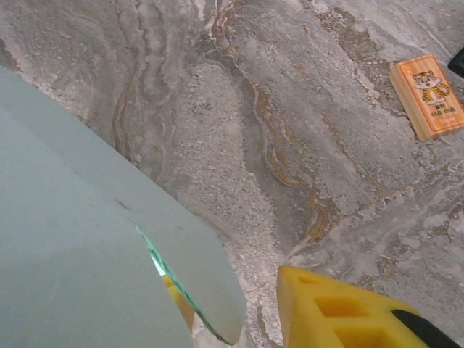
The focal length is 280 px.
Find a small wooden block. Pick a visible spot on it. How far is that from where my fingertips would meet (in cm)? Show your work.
Where the fingertips would meet: pixel (236, 281), depth ≈ 9.3 cm
Small wooden block: pixel (433, 109), depth ≈ 19.5 cm
Ahead = object depth - fingertip depth = 19.5 - 9.3 = 10.2 cm
Right of the fingertips ≈ 13.9 cm
Down from the fingertips ≈ -8.1 cm
Total distance = √(ahead² + right² + down²) = √(10.2² + 13.9² + (-8.1)²) = 19.0 cm
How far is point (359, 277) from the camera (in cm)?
18.3
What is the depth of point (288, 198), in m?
0.200
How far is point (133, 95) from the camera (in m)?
0.232
